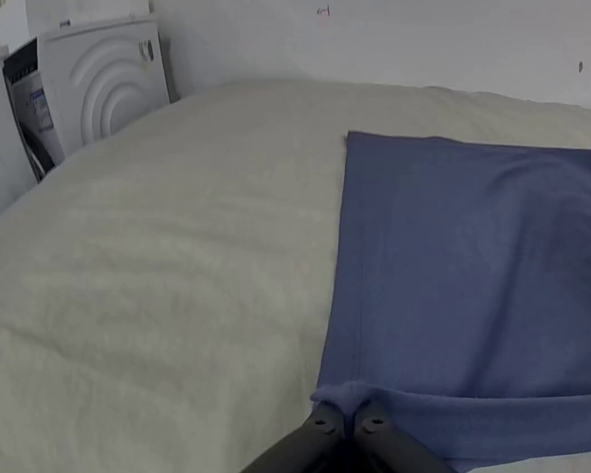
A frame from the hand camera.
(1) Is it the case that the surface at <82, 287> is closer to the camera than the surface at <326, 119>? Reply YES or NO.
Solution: YES
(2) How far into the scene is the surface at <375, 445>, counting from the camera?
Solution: 7.3cm.
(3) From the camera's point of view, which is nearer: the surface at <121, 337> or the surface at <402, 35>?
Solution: Going with the surface at <121, 337>.
